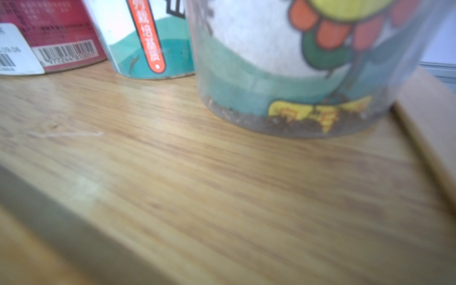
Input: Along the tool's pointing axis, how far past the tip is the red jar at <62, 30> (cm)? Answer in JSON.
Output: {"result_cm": 5.5}
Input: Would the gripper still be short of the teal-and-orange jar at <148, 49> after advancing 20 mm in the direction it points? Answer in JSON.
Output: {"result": true}
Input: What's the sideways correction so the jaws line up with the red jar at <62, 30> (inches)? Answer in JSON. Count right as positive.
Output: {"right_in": -4.1}
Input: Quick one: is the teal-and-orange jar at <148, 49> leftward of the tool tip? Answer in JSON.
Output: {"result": true}
